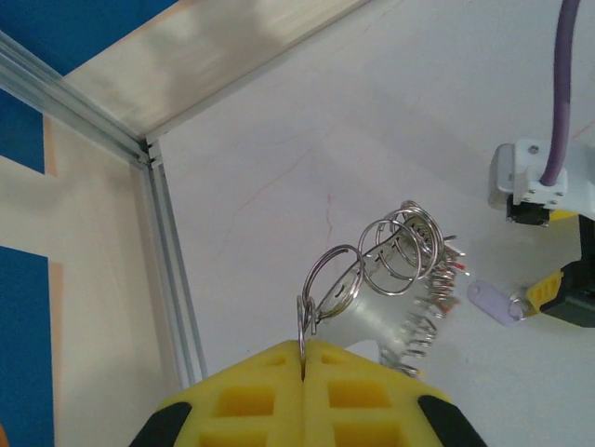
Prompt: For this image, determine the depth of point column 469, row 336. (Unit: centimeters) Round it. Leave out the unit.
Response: 33

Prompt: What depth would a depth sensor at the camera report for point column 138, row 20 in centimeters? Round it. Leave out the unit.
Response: 44

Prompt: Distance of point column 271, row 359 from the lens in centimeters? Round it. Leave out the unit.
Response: 8

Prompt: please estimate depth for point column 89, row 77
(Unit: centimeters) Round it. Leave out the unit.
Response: 48

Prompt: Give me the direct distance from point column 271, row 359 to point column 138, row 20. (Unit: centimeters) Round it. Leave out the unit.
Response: 49

